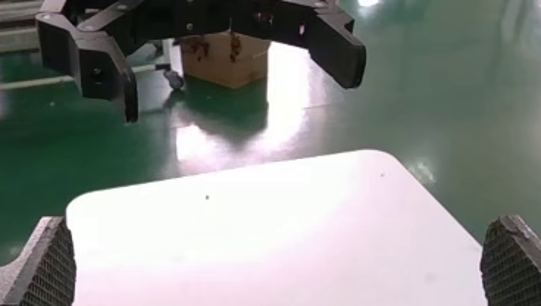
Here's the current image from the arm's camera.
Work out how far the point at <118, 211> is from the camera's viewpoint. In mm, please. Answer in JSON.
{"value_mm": 1002}
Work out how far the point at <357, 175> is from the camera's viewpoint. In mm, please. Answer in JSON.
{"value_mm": 1106}
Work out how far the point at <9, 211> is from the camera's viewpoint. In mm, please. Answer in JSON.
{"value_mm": 1961}
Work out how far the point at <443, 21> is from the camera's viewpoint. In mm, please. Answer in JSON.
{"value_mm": 3667}
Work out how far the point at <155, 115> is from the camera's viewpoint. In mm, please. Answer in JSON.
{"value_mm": 2590}
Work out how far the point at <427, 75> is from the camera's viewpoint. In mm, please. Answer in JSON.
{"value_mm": 2961}
